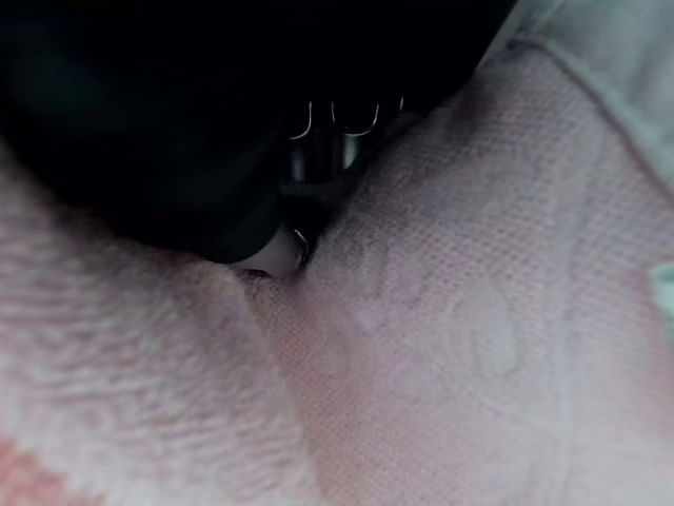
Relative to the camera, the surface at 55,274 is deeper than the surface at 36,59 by 1.0 inches.
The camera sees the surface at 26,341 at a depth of 3.3 inches.
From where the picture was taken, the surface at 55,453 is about 3.3 inches away.
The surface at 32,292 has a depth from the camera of 3.5 inches.
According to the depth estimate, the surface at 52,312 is 3.6 inches from the camera.
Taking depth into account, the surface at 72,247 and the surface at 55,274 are 0.4 inches apart.
